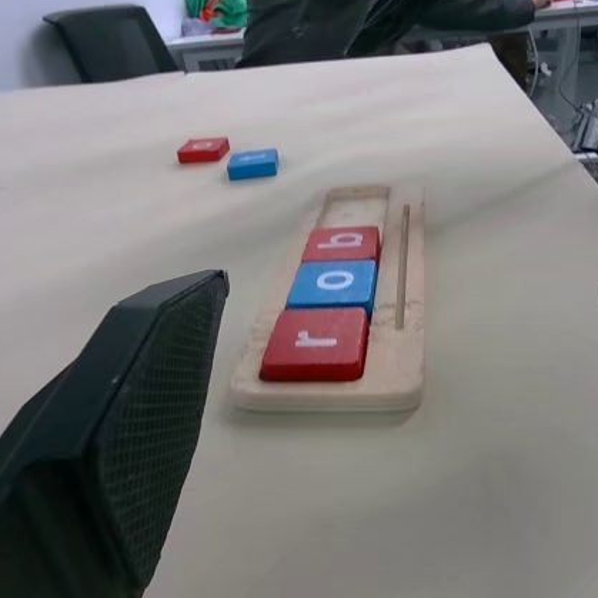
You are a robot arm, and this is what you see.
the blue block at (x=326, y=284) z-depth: 8 inches
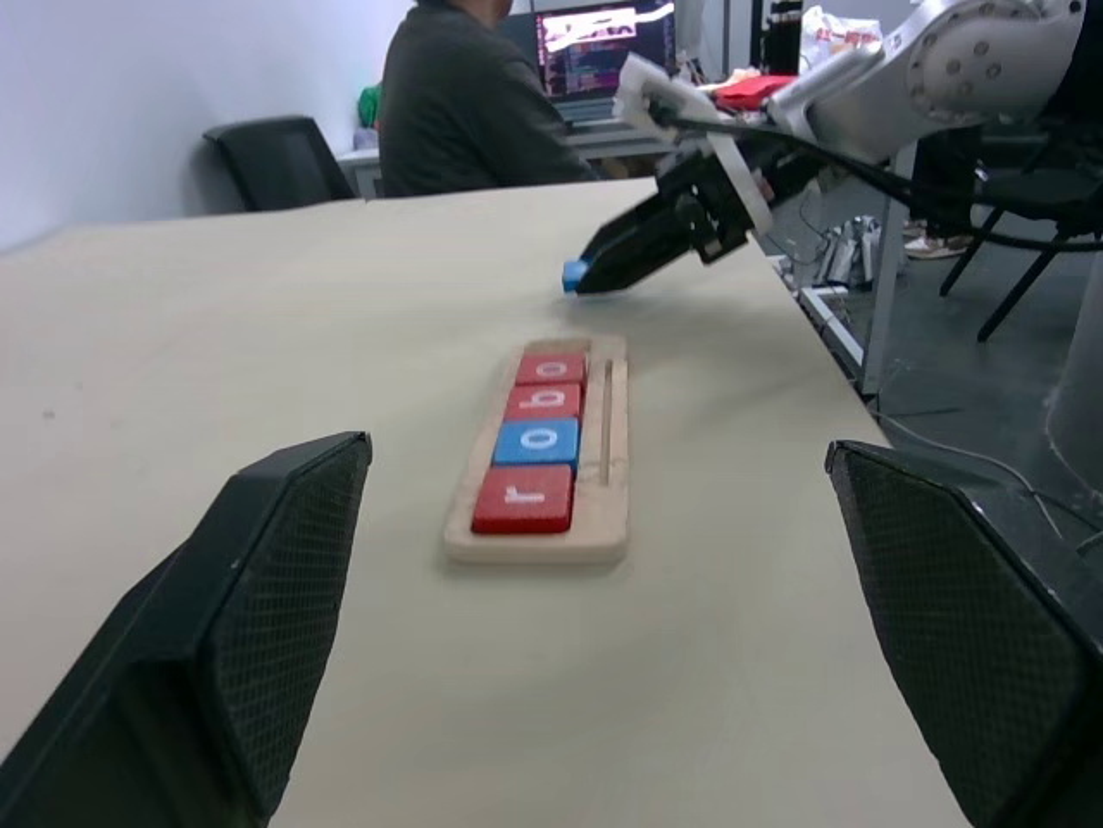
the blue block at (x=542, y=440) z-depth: 9 inches
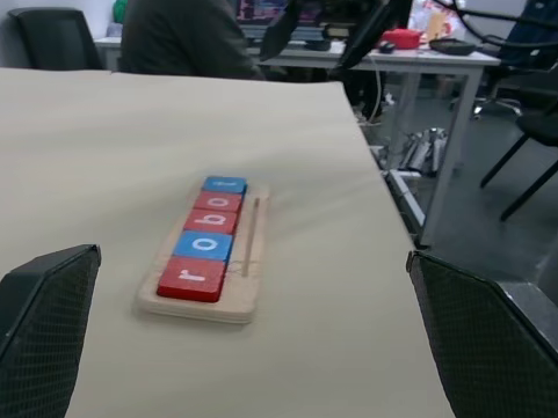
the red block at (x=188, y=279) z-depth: 9 inches
